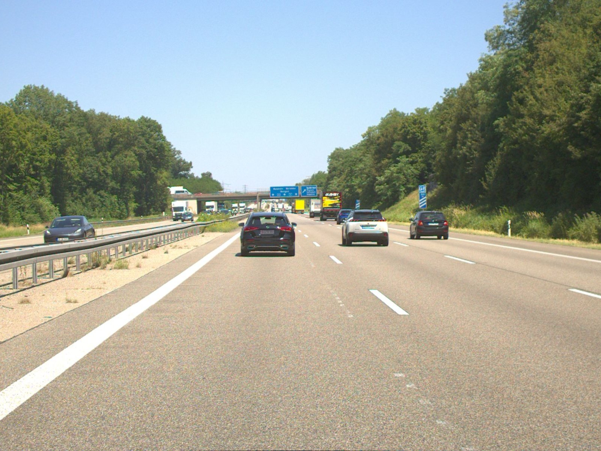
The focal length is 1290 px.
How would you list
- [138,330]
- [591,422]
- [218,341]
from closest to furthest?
[591,422], [218,341], [138,330]

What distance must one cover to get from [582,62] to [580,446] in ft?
232

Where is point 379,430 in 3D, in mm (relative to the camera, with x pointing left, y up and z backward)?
(-567, -1465, -9283)

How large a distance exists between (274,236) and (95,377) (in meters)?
27.6

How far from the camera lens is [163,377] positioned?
11957 mm

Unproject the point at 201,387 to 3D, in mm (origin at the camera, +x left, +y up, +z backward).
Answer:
(870, -1420, -11343)

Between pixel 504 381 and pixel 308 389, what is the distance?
187cm

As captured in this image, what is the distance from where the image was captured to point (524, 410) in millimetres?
10059

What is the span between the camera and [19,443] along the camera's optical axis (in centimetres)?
857

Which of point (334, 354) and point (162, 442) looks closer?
point (162, 442)

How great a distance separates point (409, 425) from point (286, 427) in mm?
907

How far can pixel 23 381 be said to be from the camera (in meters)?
11.7

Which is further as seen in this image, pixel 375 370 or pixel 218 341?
pixel 218 341

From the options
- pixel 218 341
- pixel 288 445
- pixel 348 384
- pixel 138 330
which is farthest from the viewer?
pixel 138 330

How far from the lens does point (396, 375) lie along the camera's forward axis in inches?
481

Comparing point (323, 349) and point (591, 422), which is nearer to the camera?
point (591, 422)

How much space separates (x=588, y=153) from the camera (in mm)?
66427

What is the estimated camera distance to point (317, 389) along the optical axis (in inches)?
437

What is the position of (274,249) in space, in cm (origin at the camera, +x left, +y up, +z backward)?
(79, -73, -3969)

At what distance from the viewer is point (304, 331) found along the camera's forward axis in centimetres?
1674

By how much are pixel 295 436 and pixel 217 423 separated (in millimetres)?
877

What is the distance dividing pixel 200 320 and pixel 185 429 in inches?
356

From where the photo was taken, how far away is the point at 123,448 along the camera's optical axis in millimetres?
8368
